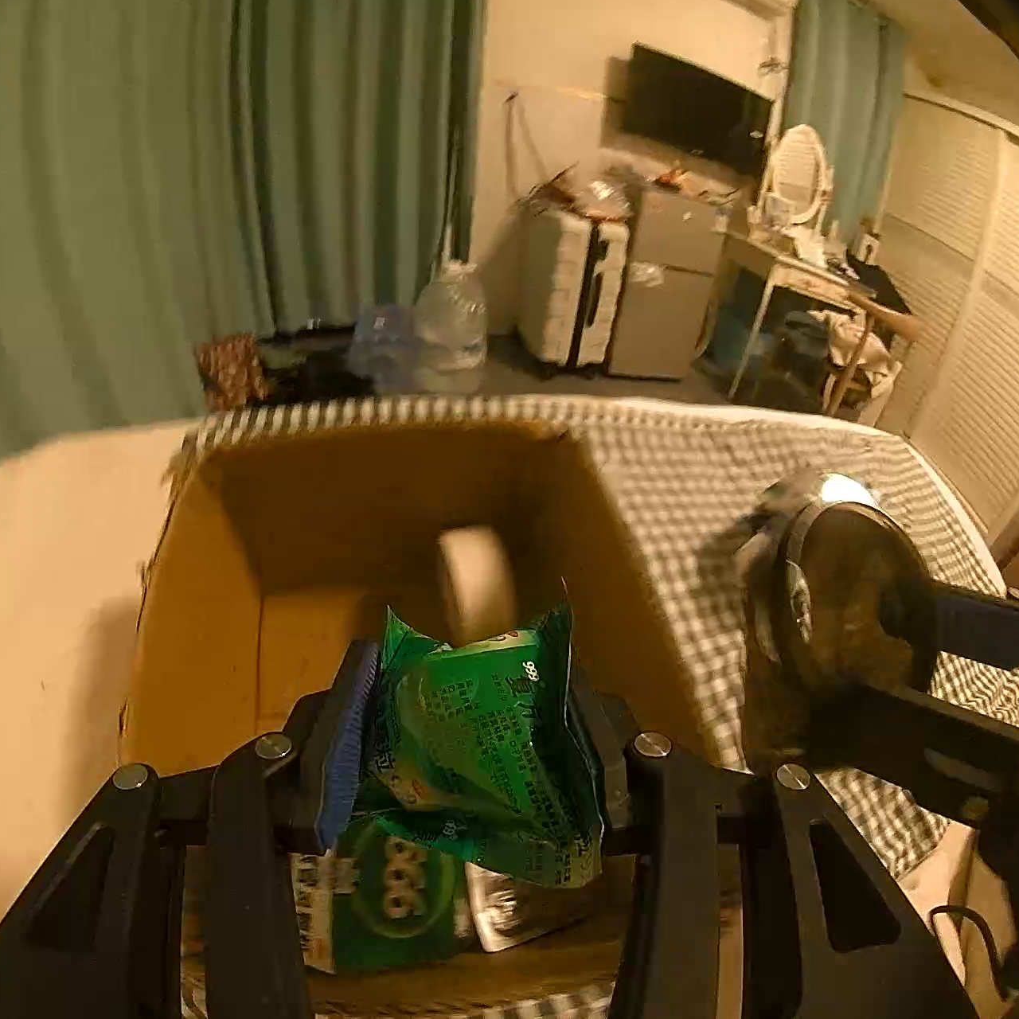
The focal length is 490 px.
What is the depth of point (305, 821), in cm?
6.2
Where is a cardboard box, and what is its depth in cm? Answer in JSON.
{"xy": [290, 542], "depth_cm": 31.1}
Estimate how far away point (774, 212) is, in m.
1.484
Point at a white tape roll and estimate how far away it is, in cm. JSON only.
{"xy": [476, 579], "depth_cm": 28.7}
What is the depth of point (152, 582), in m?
0.191
